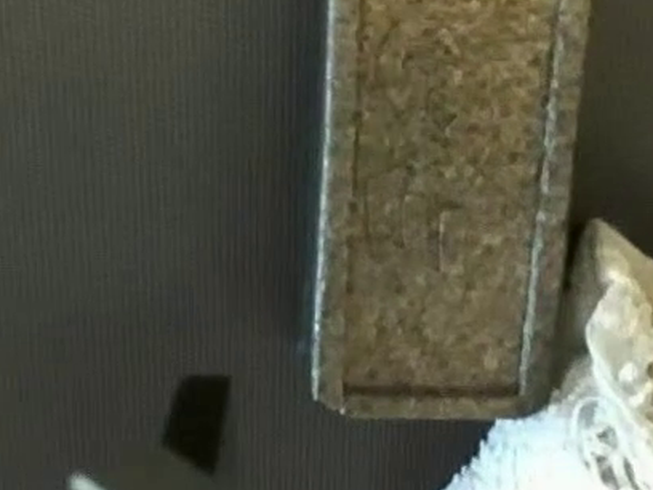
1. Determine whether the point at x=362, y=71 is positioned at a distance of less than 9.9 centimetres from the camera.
No.
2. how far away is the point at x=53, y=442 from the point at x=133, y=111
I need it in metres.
The distance is about 0.08 metres.
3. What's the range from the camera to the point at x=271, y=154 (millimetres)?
Close to 264 millimetres.
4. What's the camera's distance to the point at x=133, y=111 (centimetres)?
Approximately 26 centimetres.
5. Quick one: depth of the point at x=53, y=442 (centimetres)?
Its depth is about 28 centimetres.
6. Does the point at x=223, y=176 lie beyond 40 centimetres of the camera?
No.
